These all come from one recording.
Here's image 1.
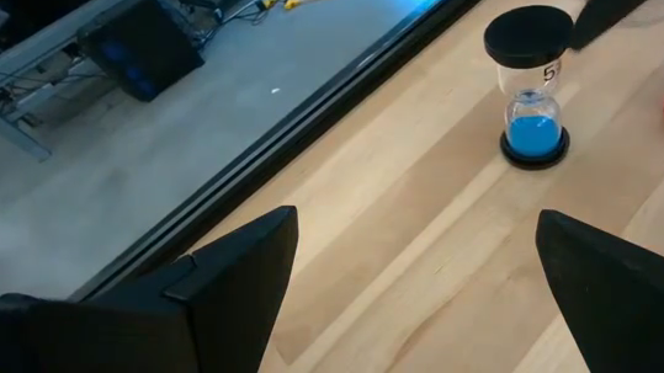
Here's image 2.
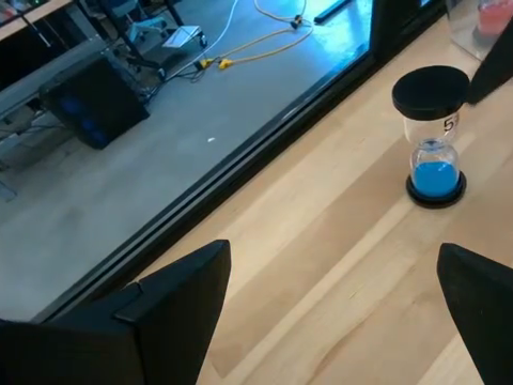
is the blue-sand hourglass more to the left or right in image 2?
right
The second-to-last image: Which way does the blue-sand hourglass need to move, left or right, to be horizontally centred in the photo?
left
